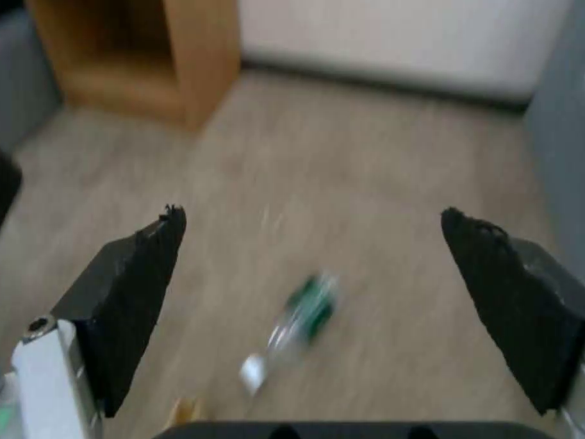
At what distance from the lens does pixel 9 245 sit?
0.59 metres

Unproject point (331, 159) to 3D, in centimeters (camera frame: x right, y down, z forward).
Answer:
(9.4, -10.9, 75.8)

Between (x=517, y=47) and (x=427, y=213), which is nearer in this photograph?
(x=427, y=213)

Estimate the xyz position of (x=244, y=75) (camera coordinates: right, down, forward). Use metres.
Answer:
(-0.156, -0.349, 1.008)

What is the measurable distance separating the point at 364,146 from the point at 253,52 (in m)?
0.44

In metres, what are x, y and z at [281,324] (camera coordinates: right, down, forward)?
(-0.018, 0.125, 0.496)

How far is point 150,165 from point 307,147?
384 mm

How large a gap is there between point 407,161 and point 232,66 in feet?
1.81

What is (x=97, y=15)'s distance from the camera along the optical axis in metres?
0.88

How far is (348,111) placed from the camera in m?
0.89

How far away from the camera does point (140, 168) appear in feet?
2.43

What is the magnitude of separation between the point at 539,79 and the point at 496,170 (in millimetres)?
199

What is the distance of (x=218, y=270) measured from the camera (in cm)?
56.5

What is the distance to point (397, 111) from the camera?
34.87 inches

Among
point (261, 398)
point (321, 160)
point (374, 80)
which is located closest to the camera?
point (261, 398)

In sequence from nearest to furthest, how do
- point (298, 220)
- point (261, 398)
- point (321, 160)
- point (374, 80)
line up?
point (261, 398), point (298, 220), point (321, 160), point (374, 80)

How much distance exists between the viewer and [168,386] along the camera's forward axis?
0.45m

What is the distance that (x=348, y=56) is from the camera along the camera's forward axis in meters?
0.91

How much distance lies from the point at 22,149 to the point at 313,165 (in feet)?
2.37

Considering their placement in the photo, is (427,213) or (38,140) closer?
(427,213)

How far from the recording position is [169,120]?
813 millimetres

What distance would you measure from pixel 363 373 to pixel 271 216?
0.968 ft

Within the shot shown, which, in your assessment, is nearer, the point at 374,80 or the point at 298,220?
the point at 298,220
